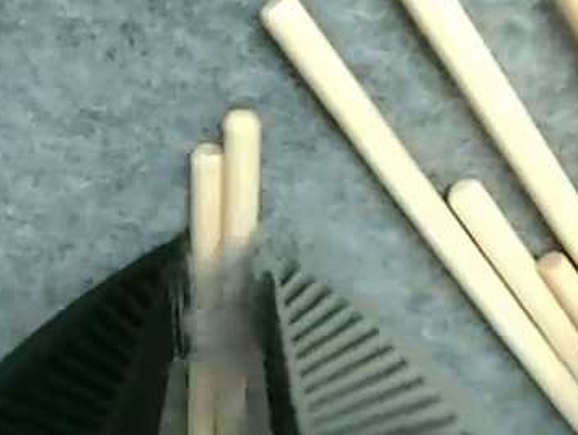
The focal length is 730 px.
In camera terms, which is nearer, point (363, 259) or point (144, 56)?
point (144, 56)

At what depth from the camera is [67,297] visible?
12.8 cm

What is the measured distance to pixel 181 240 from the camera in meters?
0.119

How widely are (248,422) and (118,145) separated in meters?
0.059

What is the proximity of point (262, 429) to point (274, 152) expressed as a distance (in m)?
0.057

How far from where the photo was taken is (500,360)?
0.137m

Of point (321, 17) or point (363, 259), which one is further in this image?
point (363, 259)

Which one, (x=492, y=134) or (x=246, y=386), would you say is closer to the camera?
(x=492, y=134)

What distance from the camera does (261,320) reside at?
0.123m

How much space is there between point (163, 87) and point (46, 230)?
33 millimetres

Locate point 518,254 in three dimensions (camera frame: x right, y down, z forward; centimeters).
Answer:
(3.6, 0.6, 12.0)

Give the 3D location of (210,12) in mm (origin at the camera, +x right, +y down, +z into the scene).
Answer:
(-11, -29, 100)

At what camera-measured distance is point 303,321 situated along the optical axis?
10.7cm

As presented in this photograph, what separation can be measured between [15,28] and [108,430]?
0.056 meters

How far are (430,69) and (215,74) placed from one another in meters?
0.031

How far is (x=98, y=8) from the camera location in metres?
0.100

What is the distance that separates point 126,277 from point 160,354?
1.3 cm

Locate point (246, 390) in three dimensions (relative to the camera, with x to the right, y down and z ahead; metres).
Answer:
(-0.008, 0.031, 0.134)

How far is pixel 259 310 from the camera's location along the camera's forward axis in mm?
122

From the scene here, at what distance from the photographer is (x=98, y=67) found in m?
0.104

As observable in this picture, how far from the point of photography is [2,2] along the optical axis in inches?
3.88
